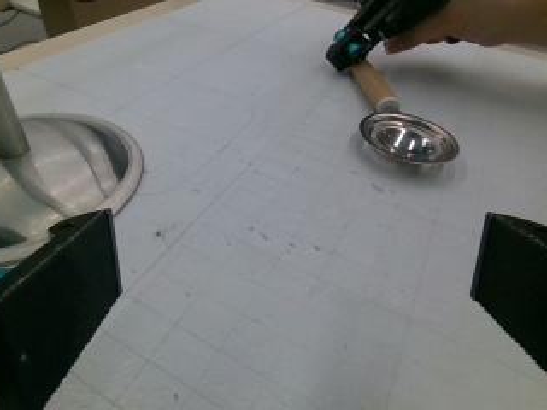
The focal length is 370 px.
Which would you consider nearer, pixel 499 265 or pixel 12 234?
pixel 499 265

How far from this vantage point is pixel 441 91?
38.6cm

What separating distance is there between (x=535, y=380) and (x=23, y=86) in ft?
1.326

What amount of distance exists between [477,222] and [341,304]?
0.387 ft

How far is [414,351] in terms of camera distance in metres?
0.170

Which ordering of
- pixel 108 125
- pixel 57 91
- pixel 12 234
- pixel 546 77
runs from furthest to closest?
1. pixel 546 77
2. pixel 57 91
3. pixel 108 125
4. pixel 12 234

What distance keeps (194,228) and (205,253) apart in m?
0.020

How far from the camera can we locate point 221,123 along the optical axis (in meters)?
0.296

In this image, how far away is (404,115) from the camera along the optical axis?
0.306 meters

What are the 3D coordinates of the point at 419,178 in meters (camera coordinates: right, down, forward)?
(0.104, -0.019, 0.269)

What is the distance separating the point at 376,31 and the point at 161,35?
243 millimetres

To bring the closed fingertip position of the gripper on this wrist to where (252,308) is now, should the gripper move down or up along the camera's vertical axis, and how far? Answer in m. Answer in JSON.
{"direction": "down", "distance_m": 0.042}

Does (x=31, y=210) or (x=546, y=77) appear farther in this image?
(x=546, y=77)

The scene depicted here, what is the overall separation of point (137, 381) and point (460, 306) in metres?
0.157

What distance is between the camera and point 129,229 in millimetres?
204

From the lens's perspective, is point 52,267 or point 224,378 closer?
point 52,267

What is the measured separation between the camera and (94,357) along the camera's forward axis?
15.1cm

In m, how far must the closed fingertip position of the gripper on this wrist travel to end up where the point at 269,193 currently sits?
0.126

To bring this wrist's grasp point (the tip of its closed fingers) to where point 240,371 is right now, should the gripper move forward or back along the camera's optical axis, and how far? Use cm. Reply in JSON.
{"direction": "forward", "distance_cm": 4.0}

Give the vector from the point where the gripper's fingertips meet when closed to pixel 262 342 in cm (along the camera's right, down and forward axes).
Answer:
(-1.0, 5.4, 5.1)

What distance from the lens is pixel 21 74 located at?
32.5 centimetres

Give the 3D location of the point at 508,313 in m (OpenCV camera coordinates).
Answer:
(0.051, 0.024, 0.083)

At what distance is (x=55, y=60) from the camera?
1.159 ft

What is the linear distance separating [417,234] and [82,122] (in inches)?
9.78

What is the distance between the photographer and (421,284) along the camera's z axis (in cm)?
19.8

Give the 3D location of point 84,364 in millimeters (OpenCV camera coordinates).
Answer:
(-77, 66, 148)

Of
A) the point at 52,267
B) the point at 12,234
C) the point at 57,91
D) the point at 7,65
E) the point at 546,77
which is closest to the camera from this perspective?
the point at 52,267
